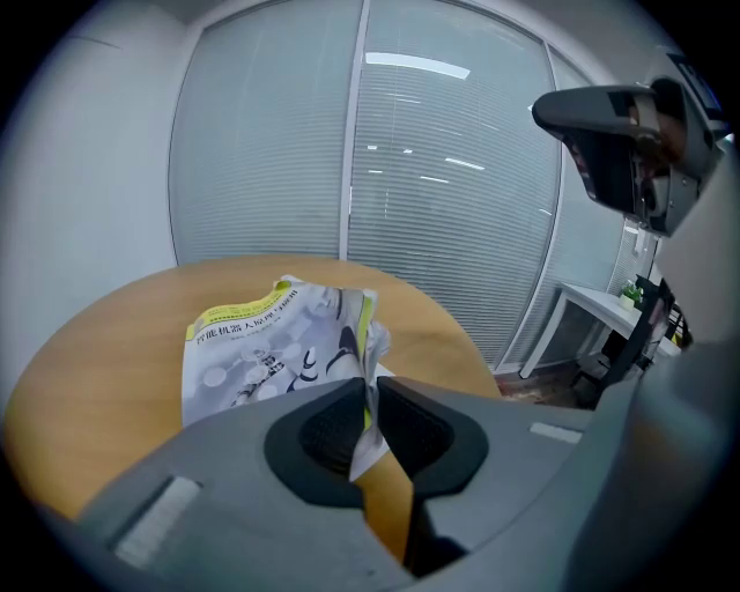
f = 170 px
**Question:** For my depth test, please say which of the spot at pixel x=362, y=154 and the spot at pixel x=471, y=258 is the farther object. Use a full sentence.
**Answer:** In terms of distance to the camera, between the spot at pixel x=362, y=154 and the spot at pixel x=471, y=258 the larger belongs to the spot at pixel x=471, y=258.

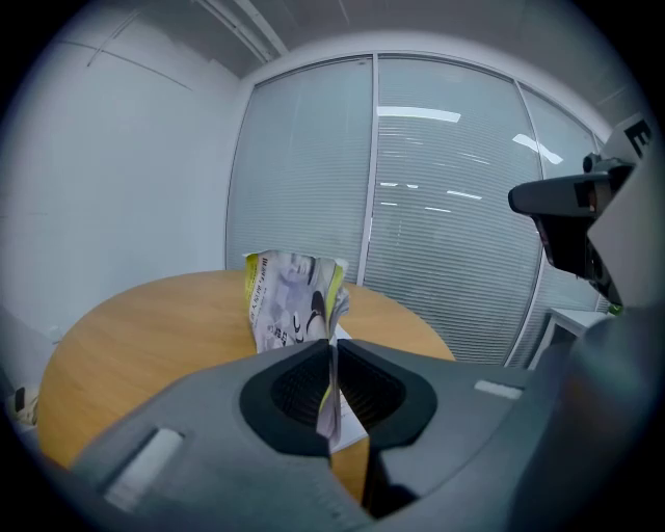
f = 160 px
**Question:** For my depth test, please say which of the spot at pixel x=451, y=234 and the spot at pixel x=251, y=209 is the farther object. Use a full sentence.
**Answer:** In terms of distance to the camera, between the spot at pixel x=451, y=234 and the spot at pixel x=251, y=209 the larger belongs to the spot at pixel x=251, y=209.

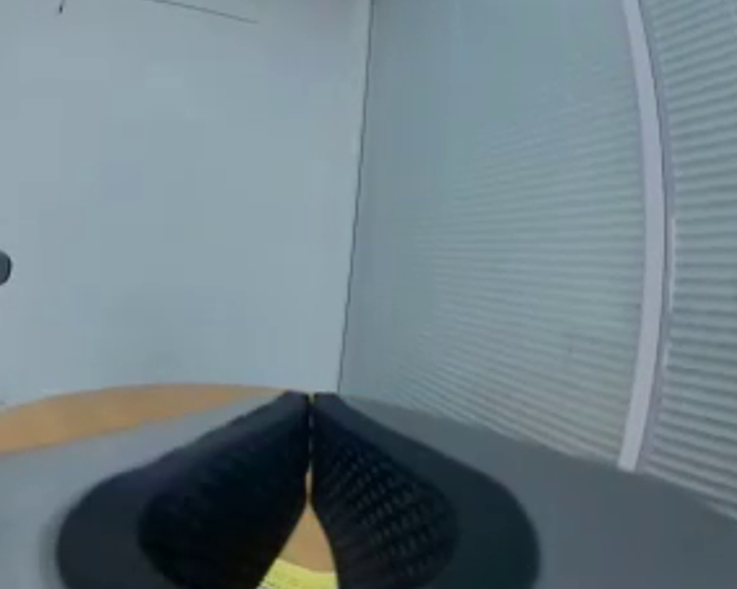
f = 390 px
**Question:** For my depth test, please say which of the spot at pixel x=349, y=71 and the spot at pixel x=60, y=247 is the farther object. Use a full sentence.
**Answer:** In terms of distance to the camera, between the spot at pixel x=349, y=71 and the spot at pixel x=60, y=247 the larger belongs to the spot at pixel x=349, y=71.

